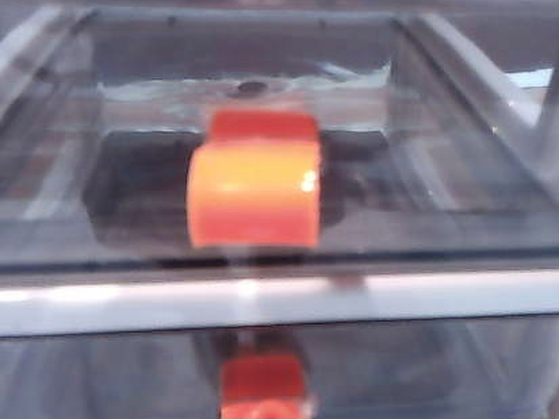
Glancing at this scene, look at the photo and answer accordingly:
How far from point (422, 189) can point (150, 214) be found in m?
0.042

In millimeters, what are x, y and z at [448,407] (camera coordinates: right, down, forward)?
(34, 40, 121)

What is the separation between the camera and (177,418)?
0.112m

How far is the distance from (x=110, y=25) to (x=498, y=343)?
0.086 metres

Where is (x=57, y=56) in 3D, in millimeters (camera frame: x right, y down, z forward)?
(-28, -19, 80)

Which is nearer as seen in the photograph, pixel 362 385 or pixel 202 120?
pixel 202 120

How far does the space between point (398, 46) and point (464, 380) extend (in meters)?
0.068

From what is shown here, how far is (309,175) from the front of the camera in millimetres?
74

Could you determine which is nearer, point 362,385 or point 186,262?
point 186,262

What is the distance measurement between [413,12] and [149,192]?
0.044m

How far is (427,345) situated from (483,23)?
0.190ft

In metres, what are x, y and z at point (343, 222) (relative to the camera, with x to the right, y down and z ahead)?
(0.010, 0.002, 0.096)

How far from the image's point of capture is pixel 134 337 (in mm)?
100

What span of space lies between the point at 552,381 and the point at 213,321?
0.234 ft

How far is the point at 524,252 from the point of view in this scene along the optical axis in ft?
0.344

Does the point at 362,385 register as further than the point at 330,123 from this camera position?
Yes

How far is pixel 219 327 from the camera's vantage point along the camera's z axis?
0.324 ft

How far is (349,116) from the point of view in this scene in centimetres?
8.8

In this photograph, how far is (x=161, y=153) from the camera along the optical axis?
0.087 meters

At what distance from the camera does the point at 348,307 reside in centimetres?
10.0

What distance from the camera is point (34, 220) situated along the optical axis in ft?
0.292
